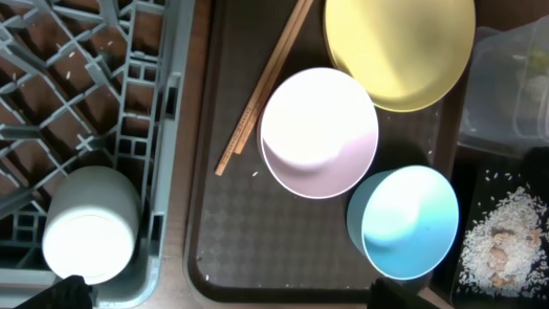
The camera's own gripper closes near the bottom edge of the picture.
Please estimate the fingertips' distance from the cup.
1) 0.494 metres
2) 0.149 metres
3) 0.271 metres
2) 0.149 metres
